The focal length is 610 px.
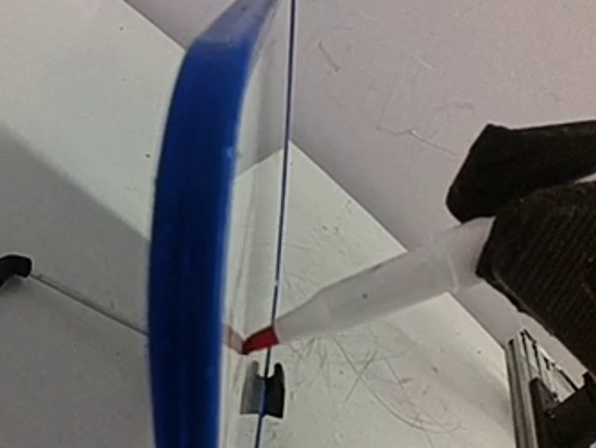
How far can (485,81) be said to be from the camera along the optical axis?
734 mm

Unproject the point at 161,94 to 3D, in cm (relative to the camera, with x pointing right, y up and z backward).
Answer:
(-13.7, 13.5, -60.8)

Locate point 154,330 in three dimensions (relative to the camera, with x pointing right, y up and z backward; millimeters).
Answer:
(-12, -9, -49)

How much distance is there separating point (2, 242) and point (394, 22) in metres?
0.589

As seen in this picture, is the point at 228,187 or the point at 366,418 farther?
the point at 366,418

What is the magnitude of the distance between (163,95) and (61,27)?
12.9 cm

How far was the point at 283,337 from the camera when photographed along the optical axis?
0.329 ft

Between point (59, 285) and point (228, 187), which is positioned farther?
point (59, 285)

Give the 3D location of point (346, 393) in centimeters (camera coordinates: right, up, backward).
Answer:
(3.6, -12.0, -42.6)

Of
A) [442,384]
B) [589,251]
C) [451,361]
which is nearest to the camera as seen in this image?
[589,251]

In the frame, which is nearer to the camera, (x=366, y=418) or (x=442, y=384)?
(x=366, y=418)

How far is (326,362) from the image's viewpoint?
438 mm

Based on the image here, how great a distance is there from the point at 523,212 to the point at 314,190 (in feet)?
1.982

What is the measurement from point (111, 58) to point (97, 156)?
211 mm

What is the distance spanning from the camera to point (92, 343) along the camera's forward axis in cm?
29.1

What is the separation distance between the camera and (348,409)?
414 mm

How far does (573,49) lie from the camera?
0.697 metres

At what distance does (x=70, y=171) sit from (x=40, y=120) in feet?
0.180

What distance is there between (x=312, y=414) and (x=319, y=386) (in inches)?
1.35

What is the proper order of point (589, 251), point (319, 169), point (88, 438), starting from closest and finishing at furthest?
point (589, 251)
point (88, 438)
point (319, 169)

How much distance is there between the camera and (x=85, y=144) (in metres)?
0.431

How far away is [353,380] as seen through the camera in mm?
447

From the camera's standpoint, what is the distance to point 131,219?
40.0 cm
